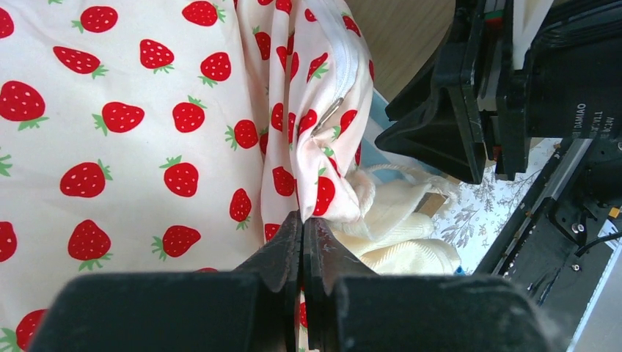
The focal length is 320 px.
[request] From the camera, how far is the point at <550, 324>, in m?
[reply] Roughly 0.399 meters from the viewpoint.
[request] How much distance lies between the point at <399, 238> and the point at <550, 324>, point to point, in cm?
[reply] Just about 36.6 centimeters.
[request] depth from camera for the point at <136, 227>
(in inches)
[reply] 6.4 inches.
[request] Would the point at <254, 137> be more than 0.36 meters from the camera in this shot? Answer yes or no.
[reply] no
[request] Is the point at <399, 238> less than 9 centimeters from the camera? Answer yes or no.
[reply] no
